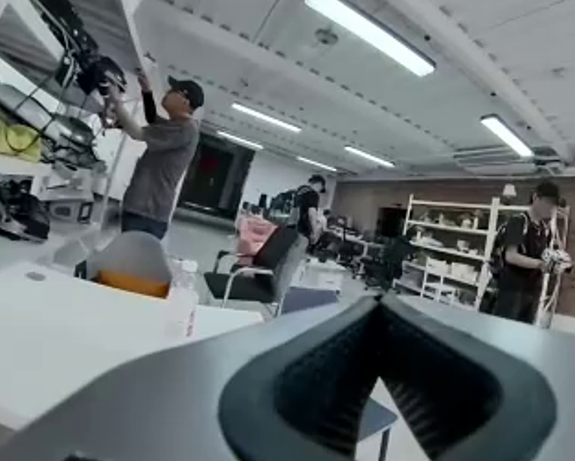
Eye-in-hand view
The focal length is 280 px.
I'm trying to tell which is farther from the camera, the surface at (362,118) or the surface at (496,67).

The surface at (362,118)

So how far away from us is the surface at (366,24) in this picture, in metres?

Approx. 1.57 metres

Camera distance of the surface at (487,208), in metres?

Approx. 3.82 metres

How far from the surface at (366,24) is the surface at (552,83), in metres?

Approx. 2.04 metres

